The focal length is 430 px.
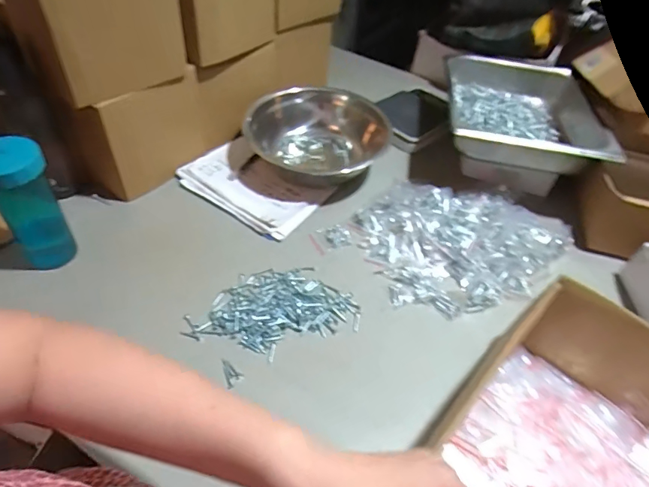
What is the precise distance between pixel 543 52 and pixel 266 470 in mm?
969

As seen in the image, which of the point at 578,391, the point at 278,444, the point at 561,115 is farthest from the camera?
the point at 561,115

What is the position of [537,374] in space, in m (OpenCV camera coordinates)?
(0.257, 0.158, 0.523)

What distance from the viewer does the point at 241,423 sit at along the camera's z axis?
0.284m

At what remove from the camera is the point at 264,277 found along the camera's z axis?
1.999 feet

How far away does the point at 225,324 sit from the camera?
1.807 feet

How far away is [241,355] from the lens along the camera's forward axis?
536mm

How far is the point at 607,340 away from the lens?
0.489 m

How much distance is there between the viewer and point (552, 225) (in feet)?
2.392

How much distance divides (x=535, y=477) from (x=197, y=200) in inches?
22.78

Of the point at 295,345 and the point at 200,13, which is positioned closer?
the point at 295,345

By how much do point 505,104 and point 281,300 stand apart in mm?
599

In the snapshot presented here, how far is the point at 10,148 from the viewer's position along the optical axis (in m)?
0.493

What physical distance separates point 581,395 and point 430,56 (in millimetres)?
856

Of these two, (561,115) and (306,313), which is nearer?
(306,313)

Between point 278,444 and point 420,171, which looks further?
point 420,171

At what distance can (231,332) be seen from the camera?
54.7cm

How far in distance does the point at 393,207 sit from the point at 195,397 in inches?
19.01

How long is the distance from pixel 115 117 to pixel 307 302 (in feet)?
1.222

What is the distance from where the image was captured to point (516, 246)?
66.0cm

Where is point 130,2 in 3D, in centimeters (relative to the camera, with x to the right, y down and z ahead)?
(-27.6, -34.2, 61.6)

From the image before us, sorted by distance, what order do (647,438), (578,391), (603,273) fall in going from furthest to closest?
(603,273) → (578,391) → (647,438)

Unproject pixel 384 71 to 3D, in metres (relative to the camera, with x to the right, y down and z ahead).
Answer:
(0.140, -0.404, 1.015)
